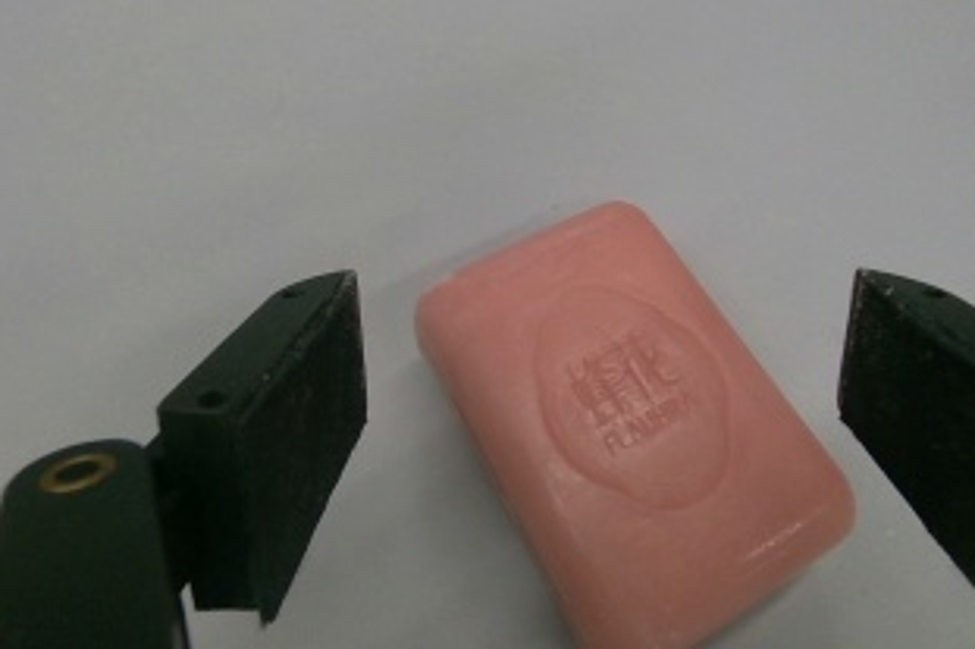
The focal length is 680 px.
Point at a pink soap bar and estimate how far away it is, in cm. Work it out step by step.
Position in the image: (669, 478)
Edges: (536, 233), (739, 611)
Apparent span = √((739 - 536)² + (611 - 233)²) = 429 px
Actual span ≈ 7.5 cm
Depth = focal length · actual span / apparent span = 680 · 7.5 / 429 = 11.9 cm
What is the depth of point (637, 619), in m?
0.10
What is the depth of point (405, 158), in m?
0.18
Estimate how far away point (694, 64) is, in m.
0.20
